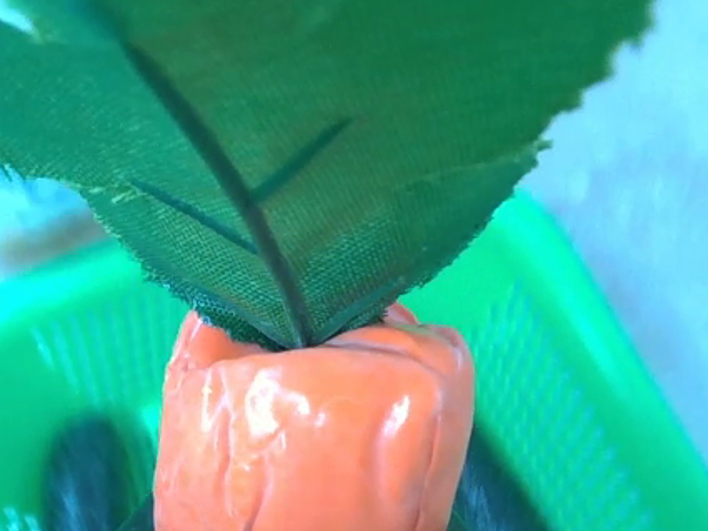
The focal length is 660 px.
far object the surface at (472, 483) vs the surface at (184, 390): The surface at (472, 483).
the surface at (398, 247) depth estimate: 6.6 centimeters.
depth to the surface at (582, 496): 24.6 centimeters.
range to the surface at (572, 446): 24.4 centimeters.
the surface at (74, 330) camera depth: 25.0 centimeters.
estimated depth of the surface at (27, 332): 24.0 centimeters.
